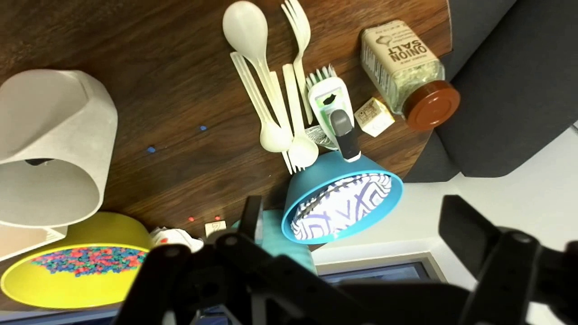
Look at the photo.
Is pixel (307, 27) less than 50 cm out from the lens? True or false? true
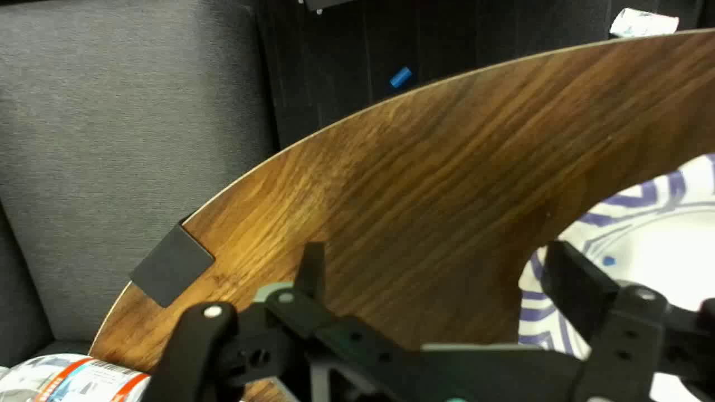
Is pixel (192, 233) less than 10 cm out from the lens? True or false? false
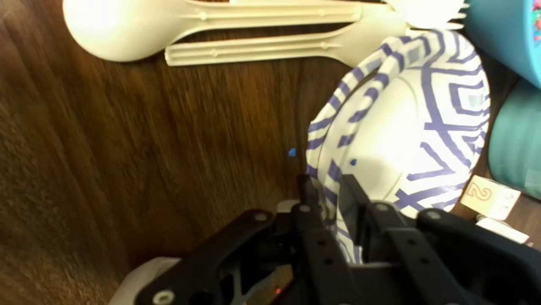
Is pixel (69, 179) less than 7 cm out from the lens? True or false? false
